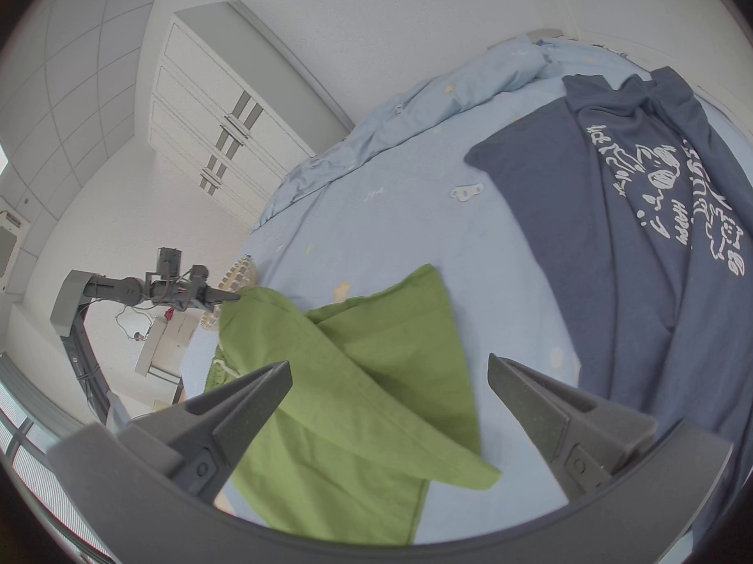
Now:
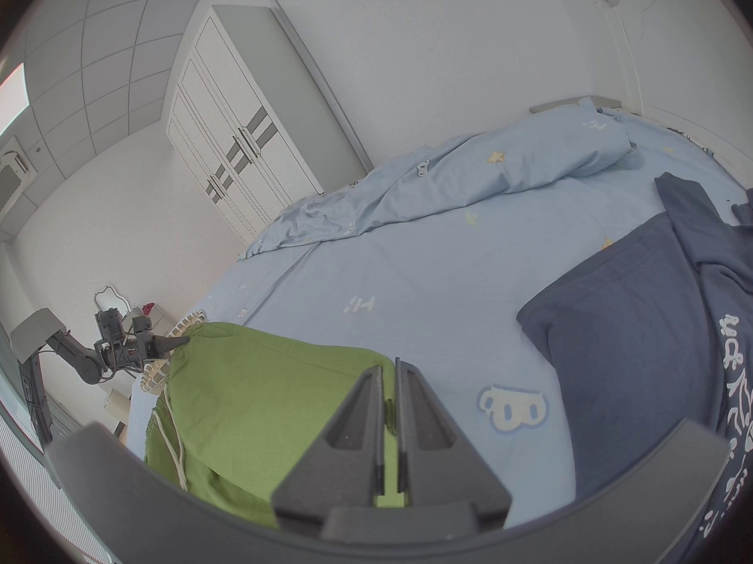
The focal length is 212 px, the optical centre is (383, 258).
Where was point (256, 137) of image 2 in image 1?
[243, 120]
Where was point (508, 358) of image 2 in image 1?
[462, 176]
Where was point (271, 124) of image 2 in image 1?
[256, 105]
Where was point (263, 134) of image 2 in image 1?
[249, 115]
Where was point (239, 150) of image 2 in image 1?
[228, 136]
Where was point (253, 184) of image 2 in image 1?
[247, 165]
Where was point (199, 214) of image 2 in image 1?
[198, 210]
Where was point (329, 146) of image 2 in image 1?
[311, 114]
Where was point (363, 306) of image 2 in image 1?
[377, 193]
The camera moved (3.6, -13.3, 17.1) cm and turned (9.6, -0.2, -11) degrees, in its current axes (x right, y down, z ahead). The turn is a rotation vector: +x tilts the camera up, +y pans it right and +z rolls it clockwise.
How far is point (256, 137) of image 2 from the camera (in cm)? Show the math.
Match in image 1: (243, 120)
Lens distortion: too large to triangulate
Depth ≈ 112.4 cm
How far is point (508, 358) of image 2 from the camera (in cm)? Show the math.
Match in image 1: (462, 176)
Lens distortion: too large to triangulate
Depth ≈ 15.2 cm
